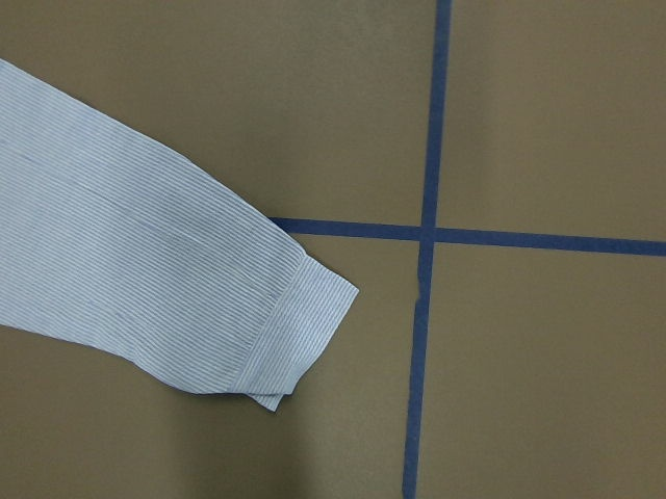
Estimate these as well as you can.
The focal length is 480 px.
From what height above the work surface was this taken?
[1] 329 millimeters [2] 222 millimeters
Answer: 1
